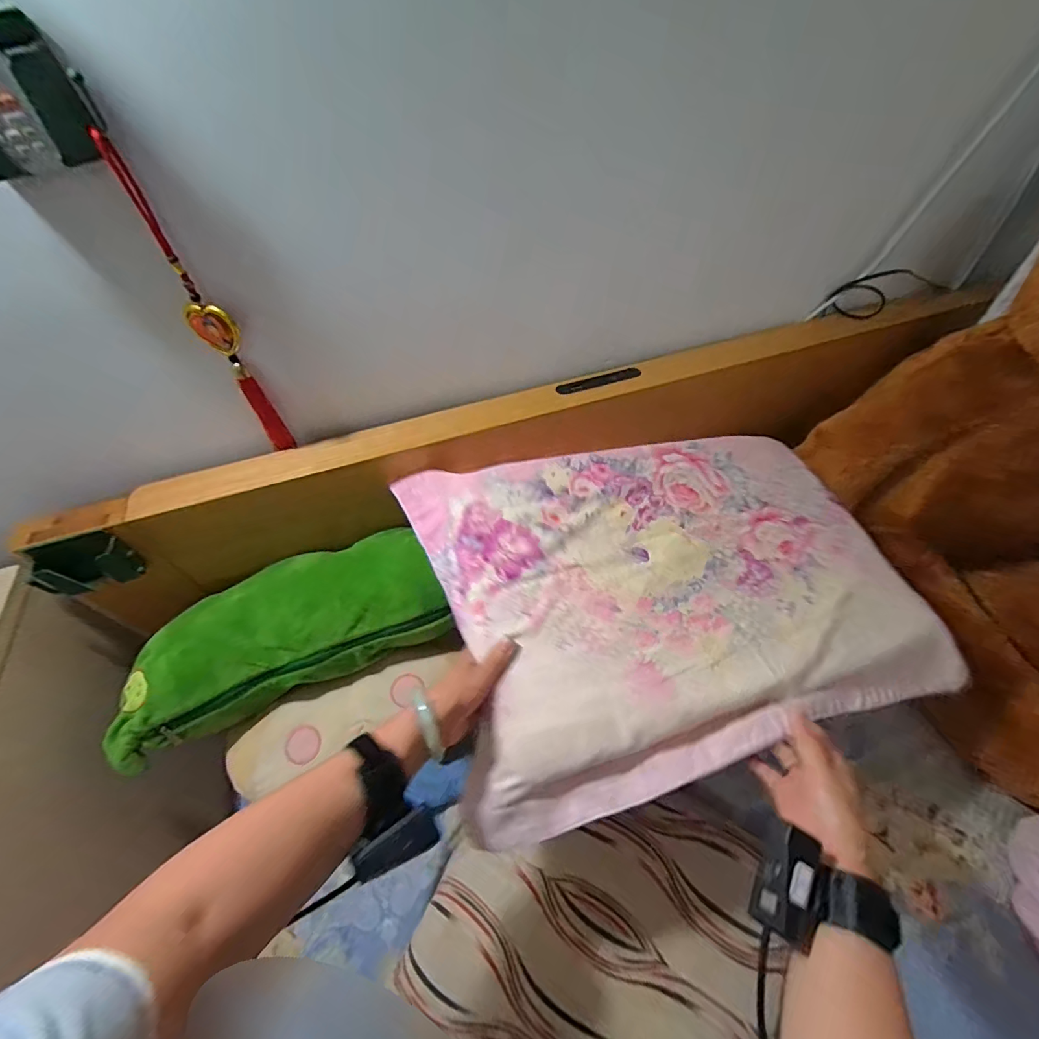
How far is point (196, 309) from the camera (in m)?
0.499
